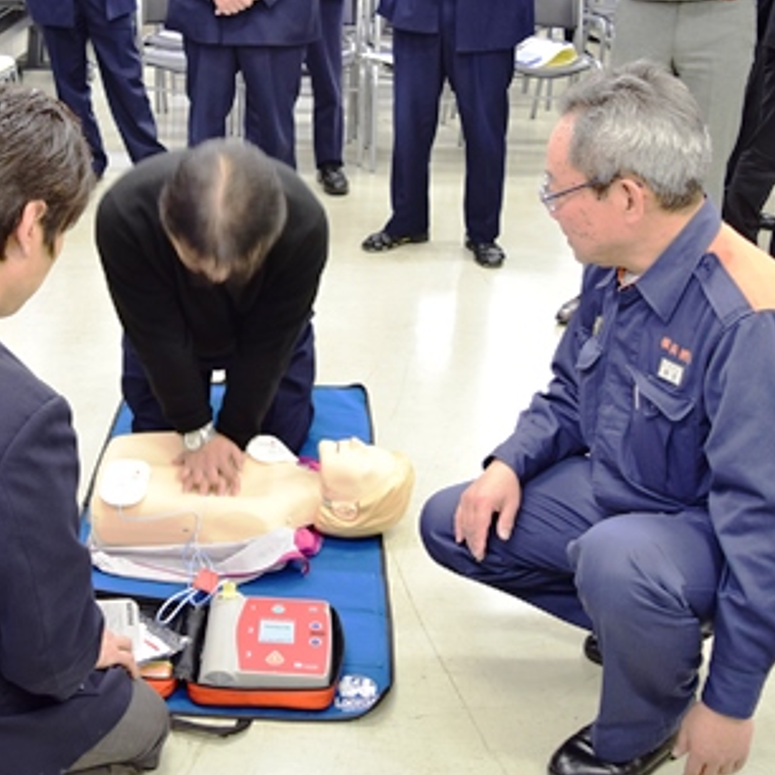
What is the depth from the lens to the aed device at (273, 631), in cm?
243.6
